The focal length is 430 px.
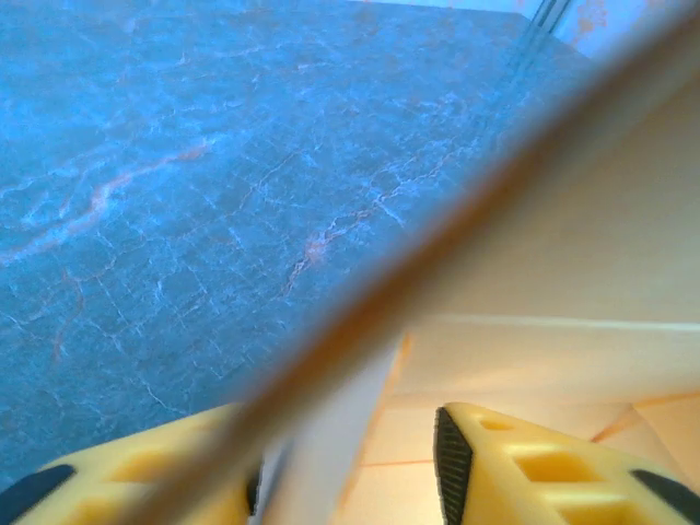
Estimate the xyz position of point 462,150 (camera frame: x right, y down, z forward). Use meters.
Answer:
(0.094, -0.091, 0.345)

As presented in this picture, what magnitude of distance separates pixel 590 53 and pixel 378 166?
0.57m

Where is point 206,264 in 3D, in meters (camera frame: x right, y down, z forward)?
(-0.068, 0.000, 0.210)

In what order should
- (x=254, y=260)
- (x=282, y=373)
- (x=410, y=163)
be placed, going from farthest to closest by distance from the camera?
(x=410, y=163)
(x=254, y=260)
(x=282, y=373)

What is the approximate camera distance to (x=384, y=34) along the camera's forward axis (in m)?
0.47

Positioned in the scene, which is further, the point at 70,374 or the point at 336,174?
the point at 336,174

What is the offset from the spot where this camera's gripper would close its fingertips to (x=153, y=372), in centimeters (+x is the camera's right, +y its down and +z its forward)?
(-7.7, 0.9, 7.6)

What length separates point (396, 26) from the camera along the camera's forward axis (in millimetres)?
492

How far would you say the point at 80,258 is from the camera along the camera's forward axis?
0.637 feet

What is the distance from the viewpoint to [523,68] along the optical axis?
50.9 cm

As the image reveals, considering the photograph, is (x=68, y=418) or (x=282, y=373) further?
(x=282, y=373)

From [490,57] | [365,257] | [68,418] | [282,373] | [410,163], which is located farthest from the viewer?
[490,57]

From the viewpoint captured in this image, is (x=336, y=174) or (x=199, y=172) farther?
(x=336, y=174)

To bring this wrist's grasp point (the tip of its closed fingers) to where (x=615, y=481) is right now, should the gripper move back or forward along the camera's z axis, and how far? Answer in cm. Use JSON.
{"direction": "back", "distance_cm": 3.4}

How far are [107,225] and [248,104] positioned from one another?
14.7cm

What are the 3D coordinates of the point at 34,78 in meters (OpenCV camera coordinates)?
(-0.195, -0.117, 0.268)

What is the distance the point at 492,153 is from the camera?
35.6 cm

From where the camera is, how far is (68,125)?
0.816 ft

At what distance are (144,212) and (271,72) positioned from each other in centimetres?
18.6

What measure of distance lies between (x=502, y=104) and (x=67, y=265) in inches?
15.77

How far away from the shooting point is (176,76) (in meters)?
0.31

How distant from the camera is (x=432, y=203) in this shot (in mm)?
289

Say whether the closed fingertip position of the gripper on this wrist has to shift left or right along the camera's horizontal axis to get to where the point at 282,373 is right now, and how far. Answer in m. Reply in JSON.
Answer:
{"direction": "left", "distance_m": 0.028}

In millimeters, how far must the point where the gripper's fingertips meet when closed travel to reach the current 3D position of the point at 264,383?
93

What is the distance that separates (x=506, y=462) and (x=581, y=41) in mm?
794

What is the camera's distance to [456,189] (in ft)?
1.01

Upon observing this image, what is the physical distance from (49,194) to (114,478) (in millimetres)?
199
